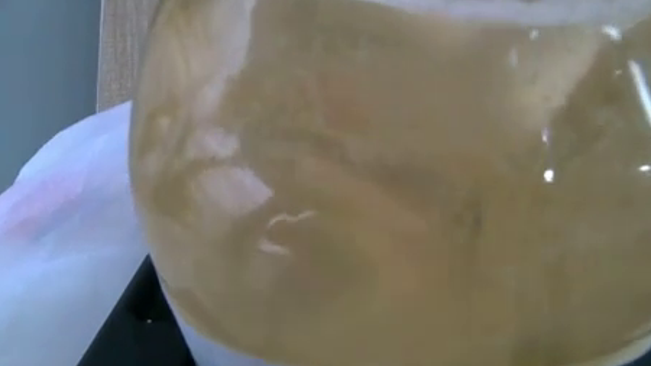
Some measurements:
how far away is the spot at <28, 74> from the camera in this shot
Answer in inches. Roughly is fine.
I'd say 41 inches.
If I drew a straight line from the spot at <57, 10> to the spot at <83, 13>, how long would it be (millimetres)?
approx 70 millimetres
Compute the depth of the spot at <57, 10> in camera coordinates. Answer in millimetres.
About 1136 millimetres from the camera.
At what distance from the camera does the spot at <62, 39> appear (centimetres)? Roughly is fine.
The spot at <62, 39> sits about 110 centimetres away.
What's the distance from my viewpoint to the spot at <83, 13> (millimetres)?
Around 1129 millimetres.
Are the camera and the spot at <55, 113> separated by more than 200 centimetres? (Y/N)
N
